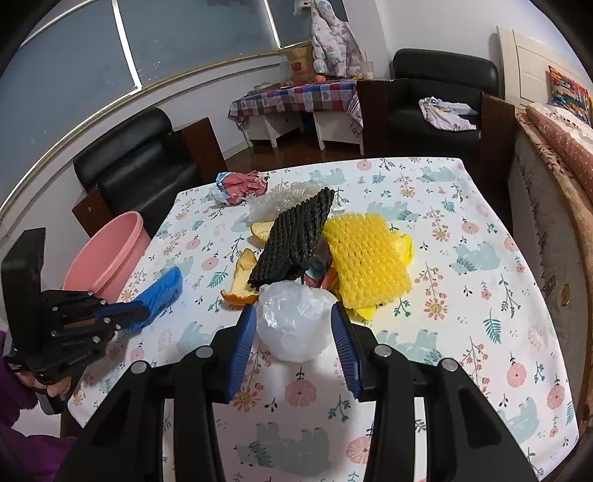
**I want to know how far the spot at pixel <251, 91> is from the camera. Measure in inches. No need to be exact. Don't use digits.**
Seventy-two inches.

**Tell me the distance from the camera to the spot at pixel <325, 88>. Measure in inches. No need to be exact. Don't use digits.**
Forty-seven inches.

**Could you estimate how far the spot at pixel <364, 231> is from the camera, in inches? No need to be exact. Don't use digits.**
Seven inches.

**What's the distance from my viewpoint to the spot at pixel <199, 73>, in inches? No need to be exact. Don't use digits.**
Fifty-four inches.

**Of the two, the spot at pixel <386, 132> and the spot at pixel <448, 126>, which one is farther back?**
The spot at pixel <386, 132>.

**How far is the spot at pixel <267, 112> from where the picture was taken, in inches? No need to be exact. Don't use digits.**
Sixty-four inches.

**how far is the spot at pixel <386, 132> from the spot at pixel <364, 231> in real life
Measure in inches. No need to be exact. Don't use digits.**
Forty-nine inches.

